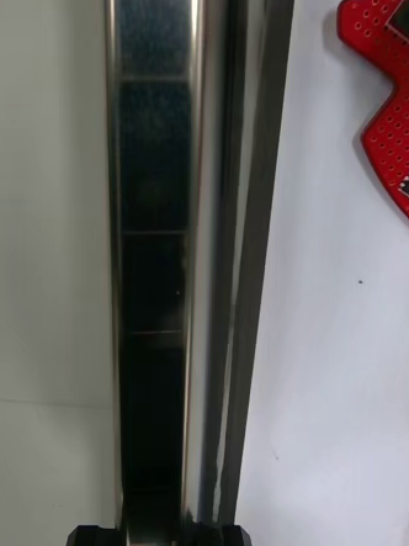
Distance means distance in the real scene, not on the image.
the spot at (x=9, y=226) to the spot at (x=277, y=446) straight line ... 0.078 metres.
the spot at (x=322, y=147) camera distance ... 0.094 metres.
d(the spot at (x=324, y=203), the spot at (x=42, y=353)) ... 0.067 metres.
distance from camera to the spot at (x=277, y=446) ... 0.113 metres.
the spot at (x=366, y=454)–the spot at (x=322, y=147) distance ... 0.071 metres.
the spot at (x=324, y=203) range from camera ... 0.097 metres.
